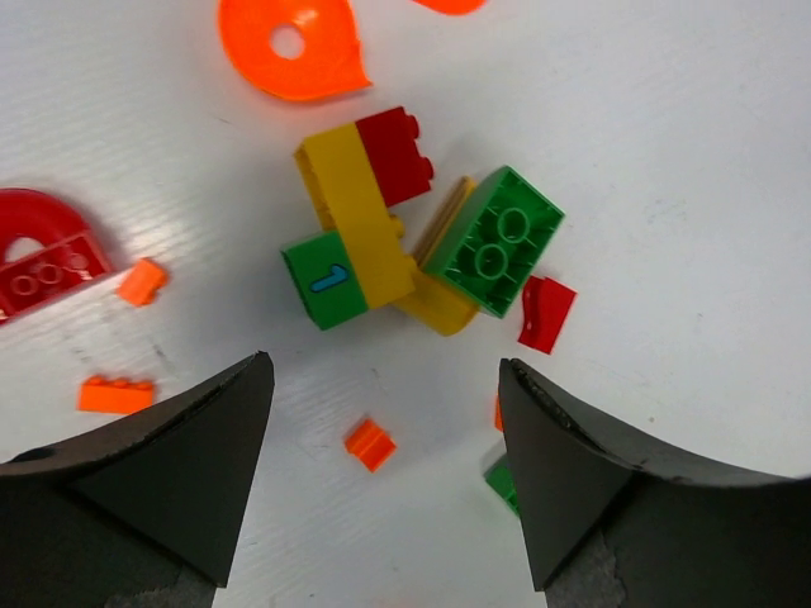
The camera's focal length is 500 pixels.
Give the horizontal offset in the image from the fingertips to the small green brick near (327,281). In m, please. 0.02 metres left
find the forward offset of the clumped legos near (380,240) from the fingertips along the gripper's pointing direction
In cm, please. approximately 5 centimetres
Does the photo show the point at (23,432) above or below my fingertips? below
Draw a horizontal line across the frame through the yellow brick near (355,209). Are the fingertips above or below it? below
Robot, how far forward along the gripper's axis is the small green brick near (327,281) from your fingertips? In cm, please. approximately 4 centimetres
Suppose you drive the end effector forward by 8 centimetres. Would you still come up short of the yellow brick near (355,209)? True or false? false
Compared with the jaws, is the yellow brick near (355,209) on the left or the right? left
